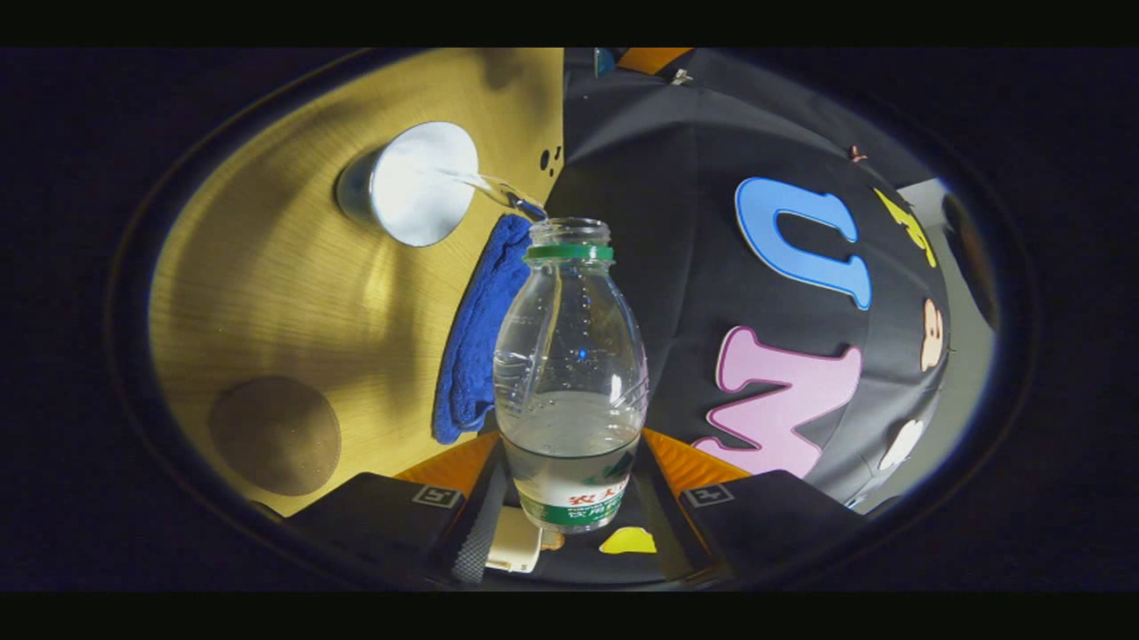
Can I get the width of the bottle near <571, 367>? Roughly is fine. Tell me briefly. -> About 62mm.
